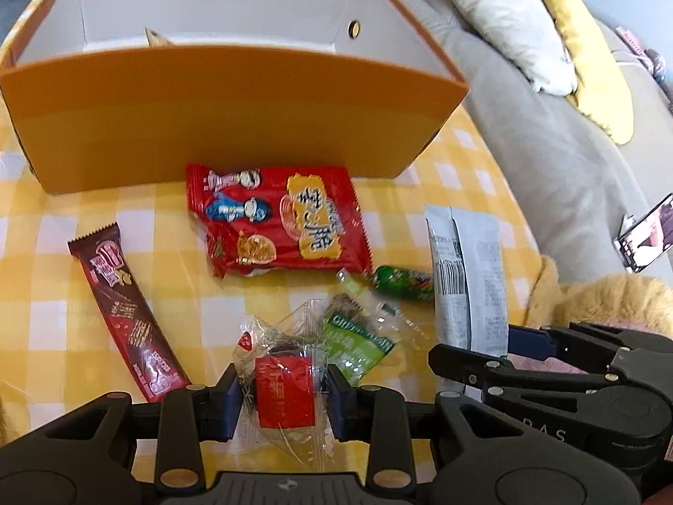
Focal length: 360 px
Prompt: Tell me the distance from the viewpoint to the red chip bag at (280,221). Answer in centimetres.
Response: 22.7

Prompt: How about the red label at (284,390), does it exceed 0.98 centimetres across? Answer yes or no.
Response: Yes

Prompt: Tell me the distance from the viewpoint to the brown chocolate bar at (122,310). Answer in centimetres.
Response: 19.2

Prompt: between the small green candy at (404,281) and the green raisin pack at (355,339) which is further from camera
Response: small green candy

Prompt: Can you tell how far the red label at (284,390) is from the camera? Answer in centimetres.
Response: 12.6

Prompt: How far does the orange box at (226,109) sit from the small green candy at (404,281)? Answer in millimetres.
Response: 161

